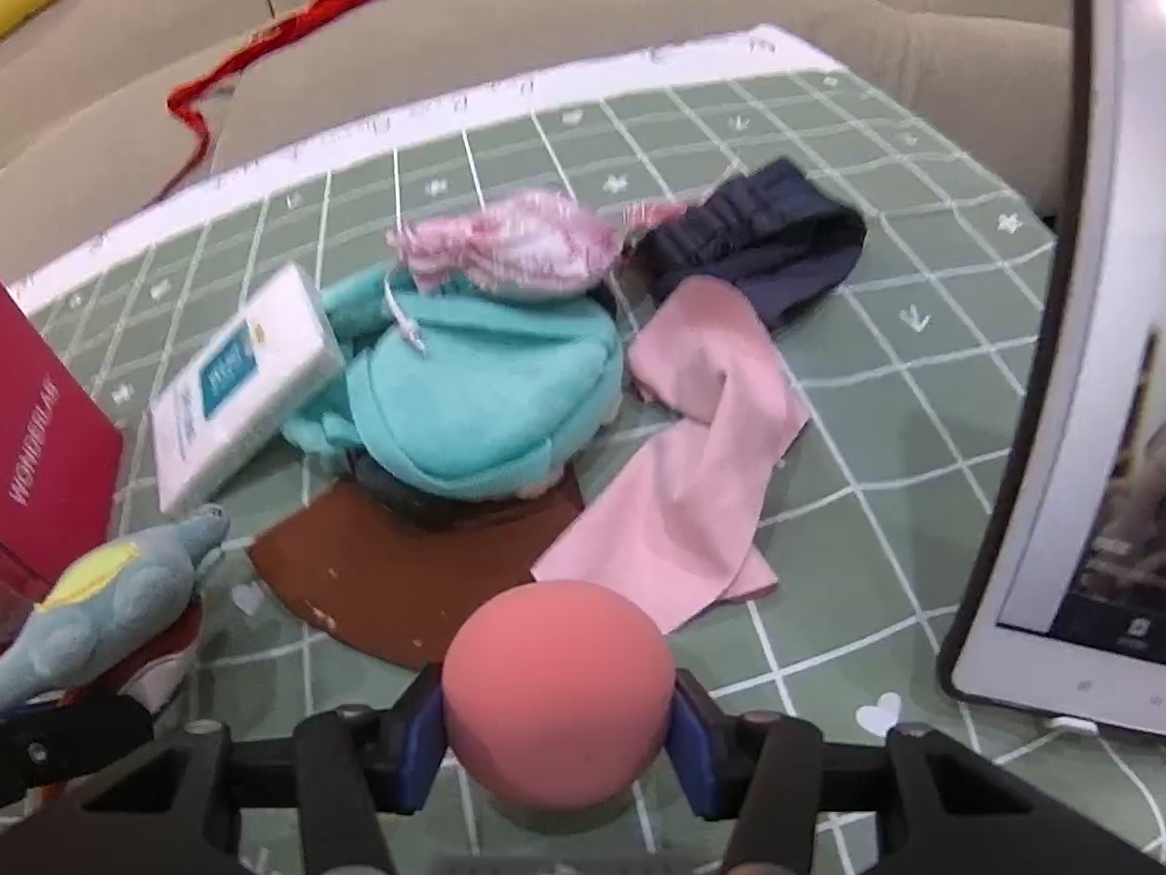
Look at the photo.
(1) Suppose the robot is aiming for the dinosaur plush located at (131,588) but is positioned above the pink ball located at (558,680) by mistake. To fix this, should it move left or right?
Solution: Left
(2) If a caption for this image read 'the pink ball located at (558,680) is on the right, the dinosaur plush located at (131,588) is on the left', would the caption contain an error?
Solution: No
